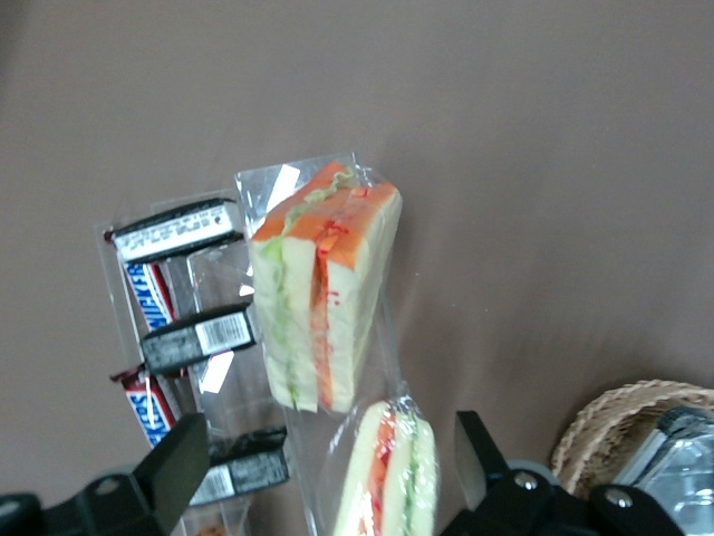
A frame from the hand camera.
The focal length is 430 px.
(1) From fingertips to the wrapped white-bread sandwich at pixel (389,476), what's the distance?
A) 24 cm B) 11 cm
Solution: B) 11 cm
